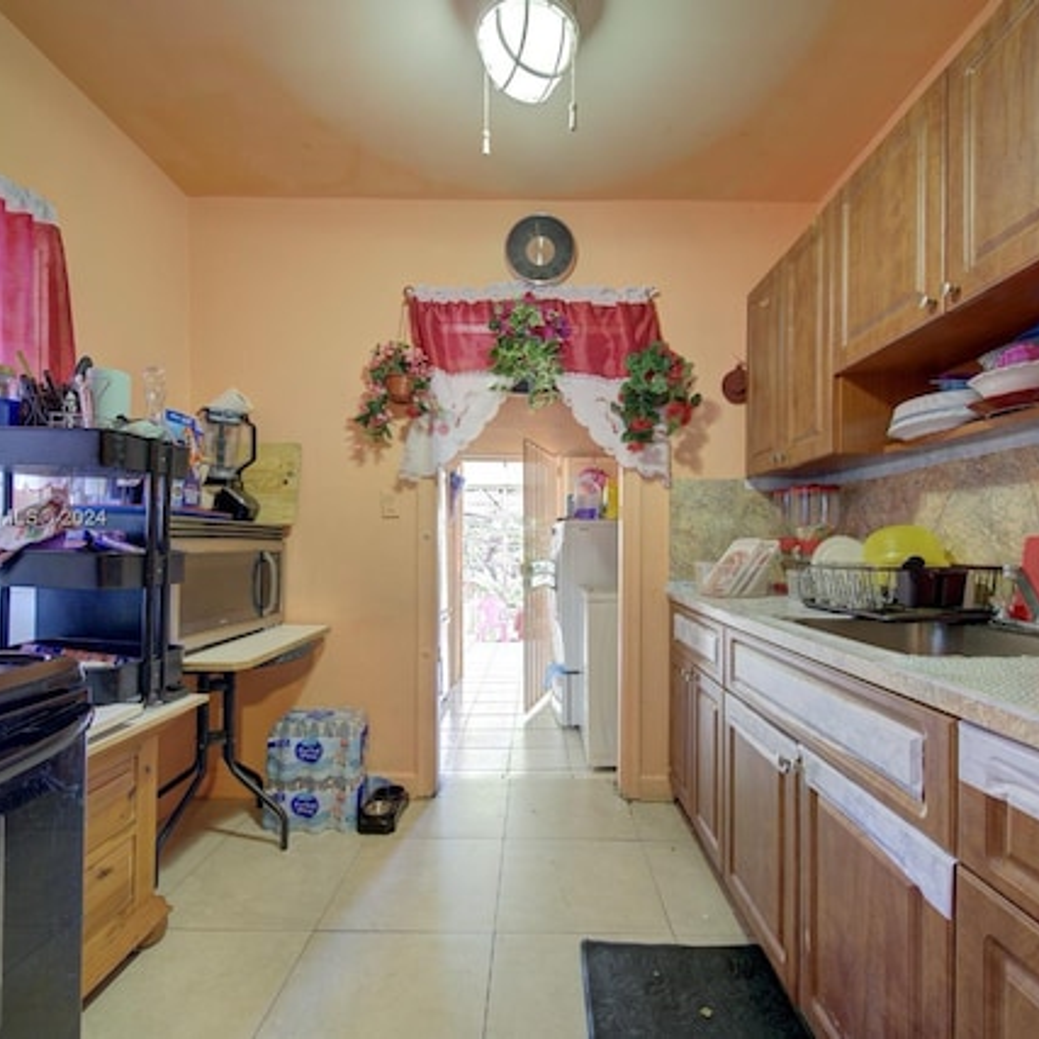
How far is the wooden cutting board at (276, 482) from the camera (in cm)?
241.2
